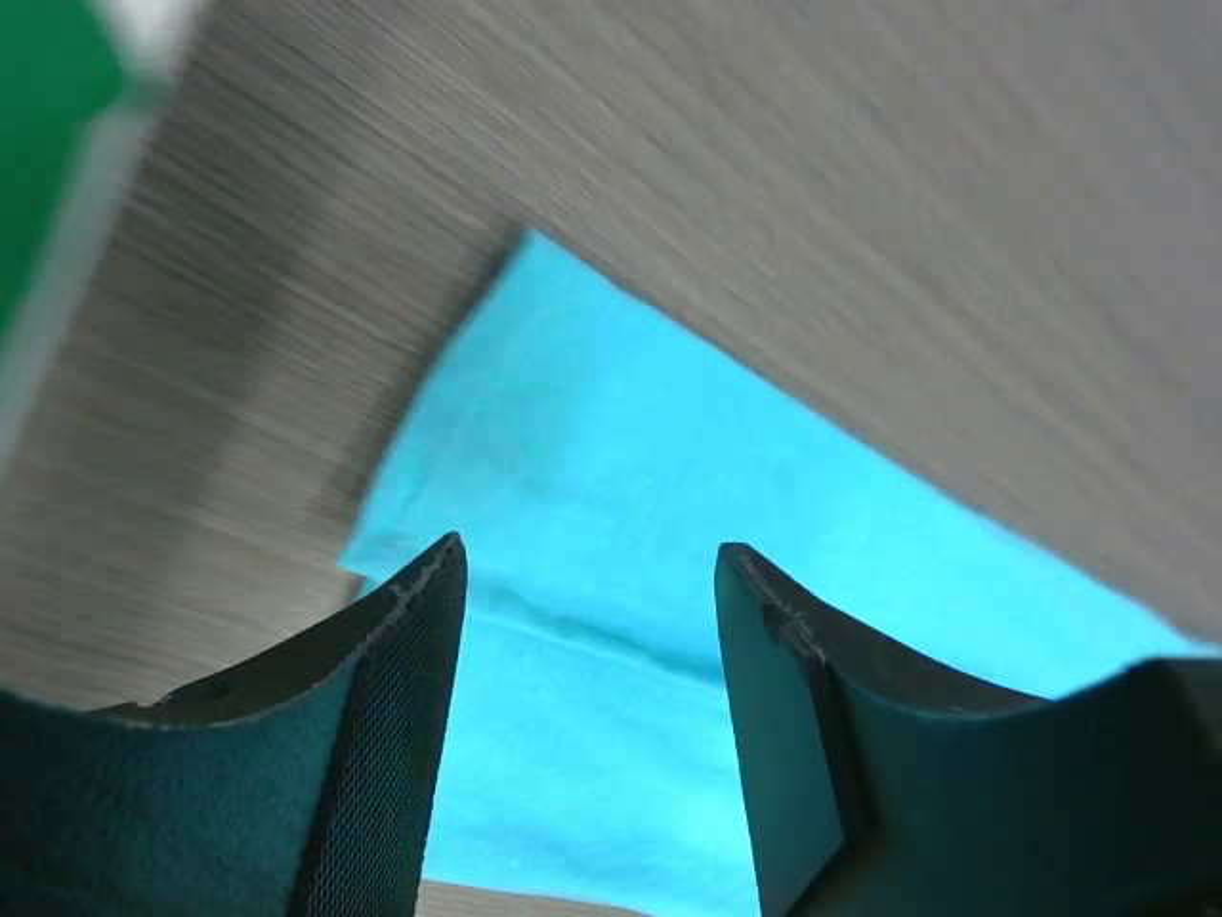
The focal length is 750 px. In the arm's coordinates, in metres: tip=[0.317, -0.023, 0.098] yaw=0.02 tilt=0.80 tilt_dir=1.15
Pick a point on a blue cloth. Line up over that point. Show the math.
Blue cloth: at (592, 444)
Going straight down, the gripper lands at: (485, 480)
Offset right in the image: about 0.035 m
Offset up in the image: about 0.008 m
Image right, in the arm's axes = (cos(yaw), sin(yaw)) = (cos(0.02), sin(0.02)) = (1.000, 0.020)
Image up, in the arm's axes = (-sin(yaw), cos(yaw)) = (-0.020, 1.000)
Move = offset right * image right + offset up * image up = 0.035 * (1.000, 0.020) + 0.008 * (-0.020, 1.000) = (0.035, 0.009) m
New position = tip + move = (0.317, -0.023) + (0.035, 0.009) = (0.352, -0.014) m
Length of the move = sqrt(0.035^2 + 0.009^2) = 0.036 m
Lined up before moving (within 0.02 m)? 0.036 >= 0.02, so no
